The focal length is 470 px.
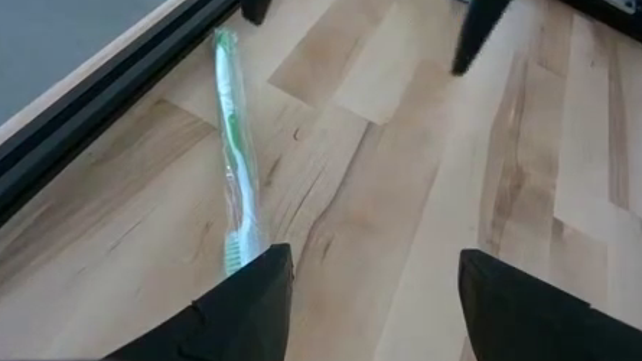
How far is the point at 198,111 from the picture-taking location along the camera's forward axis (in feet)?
0.940

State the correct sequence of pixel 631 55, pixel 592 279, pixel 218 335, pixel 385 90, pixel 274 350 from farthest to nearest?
1. pixel 631 55
2. pixel 385 90
3. pixel 592 279
4. pixel 274 350
5. pixel 218 335

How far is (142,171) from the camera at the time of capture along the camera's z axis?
25.3cm

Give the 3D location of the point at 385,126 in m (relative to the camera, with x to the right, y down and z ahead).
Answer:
(0.045, -0.038, 0.326)

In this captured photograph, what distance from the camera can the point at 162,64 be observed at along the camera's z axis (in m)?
0.292

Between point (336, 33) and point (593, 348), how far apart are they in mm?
340

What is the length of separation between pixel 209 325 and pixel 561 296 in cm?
5.9

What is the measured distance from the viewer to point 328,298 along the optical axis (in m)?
0.241

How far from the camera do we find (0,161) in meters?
0.221

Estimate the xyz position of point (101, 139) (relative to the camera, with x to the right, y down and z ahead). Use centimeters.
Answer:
(-11.9, -2.2, 25.7)

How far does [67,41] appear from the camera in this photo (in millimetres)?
1400

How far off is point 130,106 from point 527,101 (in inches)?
12.19

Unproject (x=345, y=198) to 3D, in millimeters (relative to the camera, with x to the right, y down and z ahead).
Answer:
(15, 11, 281)

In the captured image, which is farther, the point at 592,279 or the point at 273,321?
the point at 592,279

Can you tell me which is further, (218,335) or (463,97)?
(463,97)

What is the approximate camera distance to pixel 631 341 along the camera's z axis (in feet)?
0.206

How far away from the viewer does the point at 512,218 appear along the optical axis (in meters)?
0.309

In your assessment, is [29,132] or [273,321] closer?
[273,321]

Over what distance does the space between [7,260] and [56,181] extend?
4.5 centimetres

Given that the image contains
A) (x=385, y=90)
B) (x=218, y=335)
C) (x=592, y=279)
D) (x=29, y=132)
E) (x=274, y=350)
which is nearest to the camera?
(x=218, y=335)

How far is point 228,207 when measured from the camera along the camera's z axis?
25.5 centimetres

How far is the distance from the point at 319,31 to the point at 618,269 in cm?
27.6

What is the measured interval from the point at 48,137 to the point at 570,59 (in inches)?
17.67
